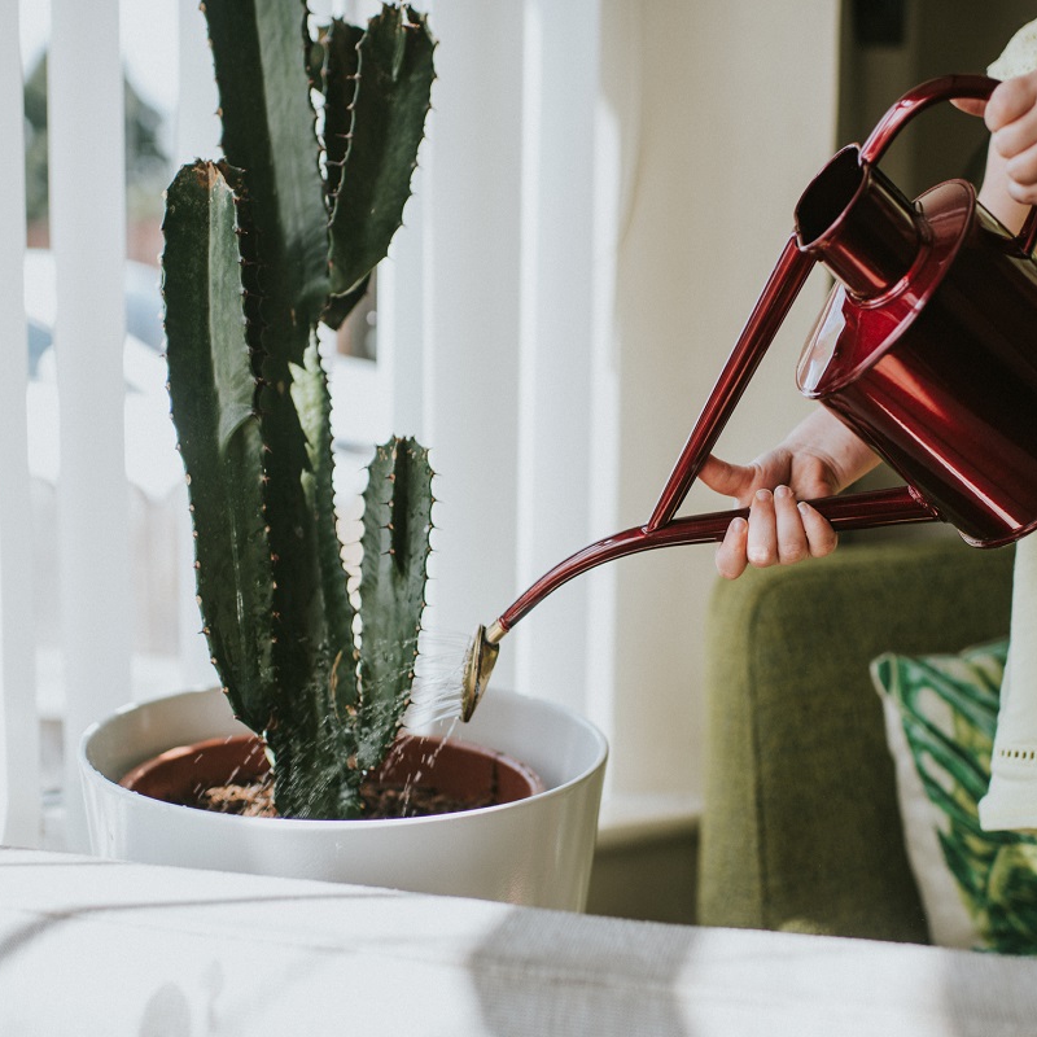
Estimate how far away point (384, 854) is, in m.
0.58
